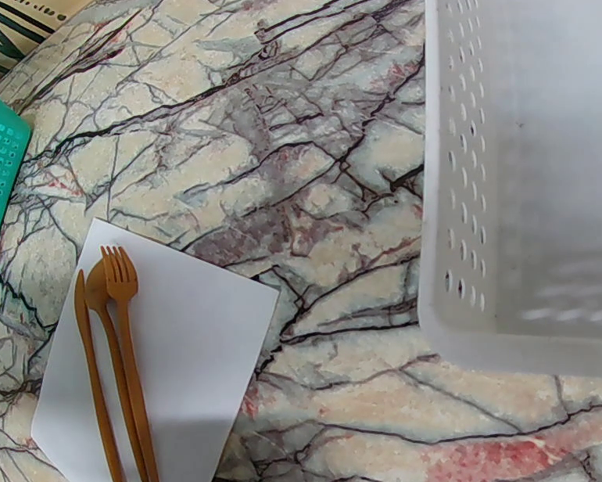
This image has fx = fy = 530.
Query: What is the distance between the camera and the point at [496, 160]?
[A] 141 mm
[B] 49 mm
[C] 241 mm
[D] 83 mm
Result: C
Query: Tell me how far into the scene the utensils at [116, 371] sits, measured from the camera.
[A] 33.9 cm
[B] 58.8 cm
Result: A
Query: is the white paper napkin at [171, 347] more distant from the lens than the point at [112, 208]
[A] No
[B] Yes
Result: A
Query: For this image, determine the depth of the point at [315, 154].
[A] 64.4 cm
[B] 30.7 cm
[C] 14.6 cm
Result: B
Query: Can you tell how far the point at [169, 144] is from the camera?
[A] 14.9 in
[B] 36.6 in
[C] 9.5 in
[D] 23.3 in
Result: A
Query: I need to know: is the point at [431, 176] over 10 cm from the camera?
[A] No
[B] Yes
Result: B
